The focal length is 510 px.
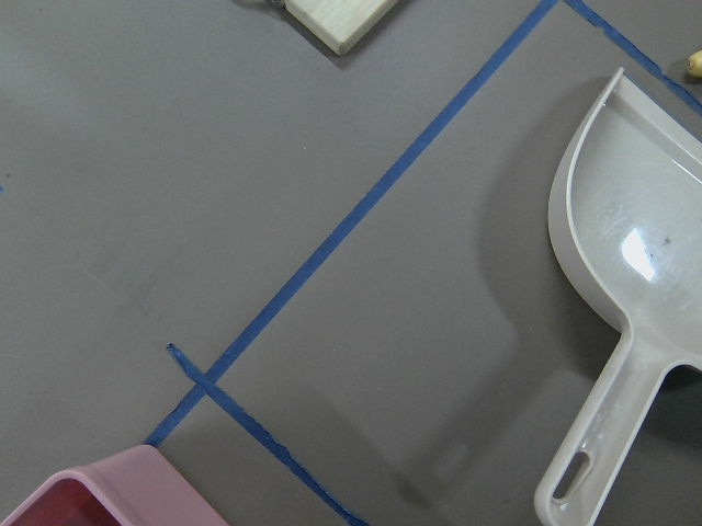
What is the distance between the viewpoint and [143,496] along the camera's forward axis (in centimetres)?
28.2

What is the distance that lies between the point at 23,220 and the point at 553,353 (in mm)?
390

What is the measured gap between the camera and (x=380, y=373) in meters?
0.360

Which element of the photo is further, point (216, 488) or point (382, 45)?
point (382, 45)

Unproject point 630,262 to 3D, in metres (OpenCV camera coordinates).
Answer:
(0.203, -0.003, 0.371)

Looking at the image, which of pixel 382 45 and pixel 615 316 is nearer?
pixel 615 316

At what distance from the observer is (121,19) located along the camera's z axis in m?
0.381

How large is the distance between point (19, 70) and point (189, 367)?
0.831 ft

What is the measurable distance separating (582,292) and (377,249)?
0.475 feet

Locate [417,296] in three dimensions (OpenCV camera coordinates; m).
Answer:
(0.047, 0.022, 0.366)

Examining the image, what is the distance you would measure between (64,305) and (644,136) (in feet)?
1.443

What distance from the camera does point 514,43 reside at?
388 mm

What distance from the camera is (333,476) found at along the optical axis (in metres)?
0.351

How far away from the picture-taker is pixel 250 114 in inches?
14.81

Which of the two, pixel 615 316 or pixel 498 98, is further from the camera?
pixel 498 98

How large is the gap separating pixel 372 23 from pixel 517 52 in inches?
4.41

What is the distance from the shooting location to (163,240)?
365 millimetres

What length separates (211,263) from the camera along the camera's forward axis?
36.4cm

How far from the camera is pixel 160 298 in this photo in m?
0.360

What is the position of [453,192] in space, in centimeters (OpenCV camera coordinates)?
(7.5, -5.4, 37.5)

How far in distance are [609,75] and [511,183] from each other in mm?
116
